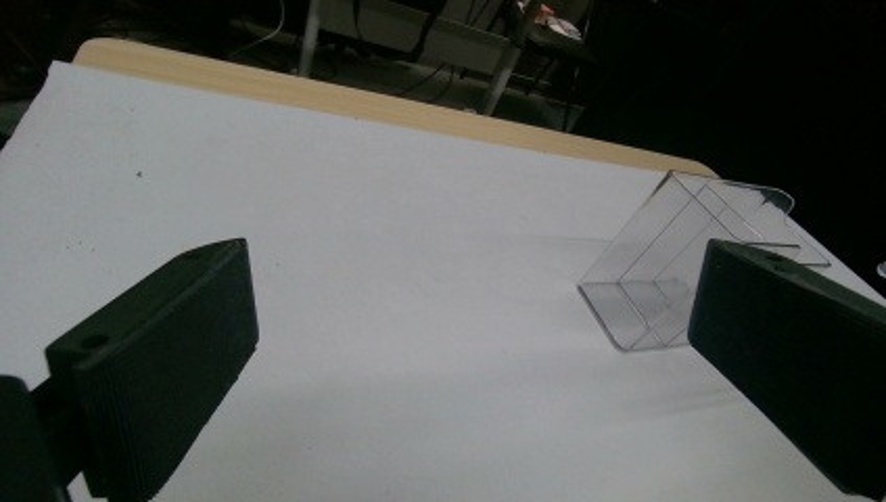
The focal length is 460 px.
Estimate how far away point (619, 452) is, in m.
0.236
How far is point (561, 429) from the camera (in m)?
0.233
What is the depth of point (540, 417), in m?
0.234
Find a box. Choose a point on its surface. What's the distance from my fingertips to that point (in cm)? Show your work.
Where the fingertips would meet: pixel (483, 259), depth ≈ 11.2 cm
Box: pixel (671, 260), depth ≈ 25.8 cm
Forward = object depth - fingertip depth = 25.8 - 11.2 = 14.6 cm
Right of the fingertips ≈ 12.1 cm
Down from the fingertips ≈ 0.3 cm
Straight-line distance = √(forward² + right² + down²) = √(14.6² + 12.1² + 0.3²) = 19.0 cm
